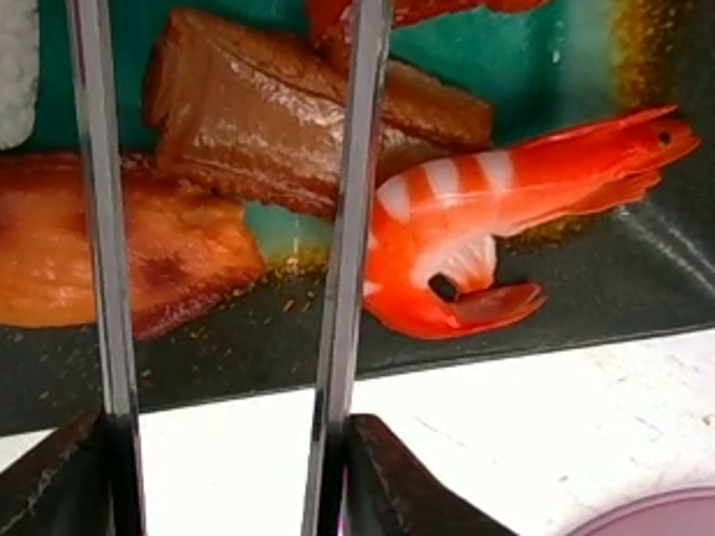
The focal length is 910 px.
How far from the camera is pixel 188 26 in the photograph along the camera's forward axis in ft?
0.54

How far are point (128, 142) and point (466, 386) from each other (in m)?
0.12

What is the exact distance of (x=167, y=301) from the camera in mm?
192

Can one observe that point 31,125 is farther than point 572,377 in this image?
No

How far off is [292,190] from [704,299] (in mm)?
99

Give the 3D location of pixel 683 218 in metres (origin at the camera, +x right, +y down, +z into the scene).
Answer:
(0.071, -0.011, 0.208)

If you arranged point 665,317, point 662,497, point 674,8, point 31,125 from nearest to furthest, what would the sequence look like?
point 31,125
point 674,8
point 665,317
point 662,497

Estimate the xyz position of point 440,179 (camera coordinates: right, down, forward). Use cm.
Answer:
(1.5, -1.7, 17.7)

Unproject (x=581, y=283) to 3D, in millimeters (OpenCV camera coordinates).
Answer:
(50, 4, 212)

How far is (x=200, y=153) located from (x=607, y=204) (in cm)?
8.1

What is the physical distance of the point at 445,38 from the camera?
0.625ft

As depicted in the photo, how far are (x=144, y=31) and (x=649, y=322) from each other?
0.423ft

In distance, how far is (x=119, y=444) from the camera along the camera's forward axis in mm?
143

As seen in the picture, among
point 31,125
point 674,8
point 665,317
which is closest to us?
point 31,125

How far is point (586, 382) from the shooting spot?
10.05 inches

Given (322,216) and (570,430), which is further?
(570,430)

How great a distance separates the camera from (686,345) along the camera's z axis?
0.25 m

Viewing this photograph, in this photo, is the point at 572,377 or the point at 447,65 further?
the point at 572,377

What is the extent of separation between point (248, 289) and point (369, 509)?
95 mm

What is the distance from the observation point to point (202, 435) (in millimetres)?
243

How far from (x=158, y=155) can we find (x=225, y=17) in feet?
0.09

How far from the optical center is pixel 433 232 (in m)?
0.18

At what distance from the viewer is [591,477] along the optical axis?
0.27m
